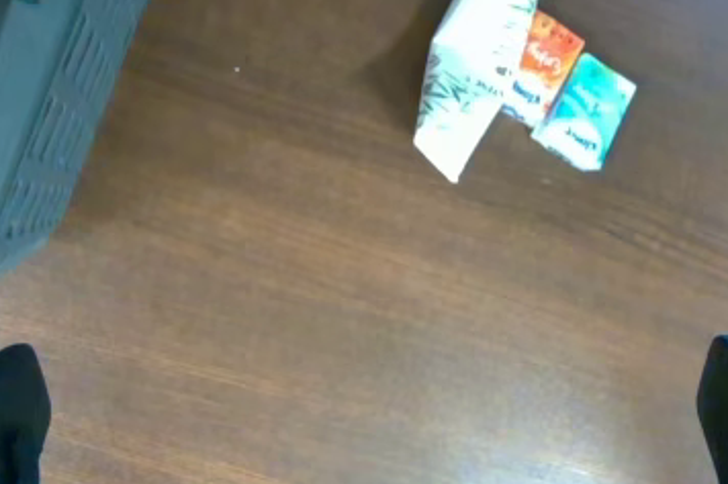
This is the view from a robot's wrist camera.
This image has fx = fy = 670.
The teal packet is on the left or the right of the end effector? right
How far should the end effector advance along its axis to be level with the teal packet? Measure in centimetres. 37.2
